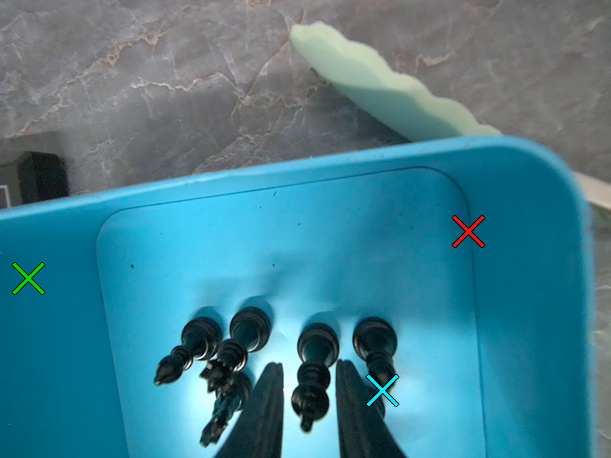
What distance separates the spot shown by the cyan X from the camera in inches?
3.6
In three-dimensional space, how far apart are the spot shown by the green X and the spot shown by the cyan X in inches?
5.6
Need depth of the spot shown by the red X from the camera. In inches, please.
4.3
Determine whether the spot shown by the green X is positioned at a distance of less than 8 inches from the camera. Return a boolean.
true
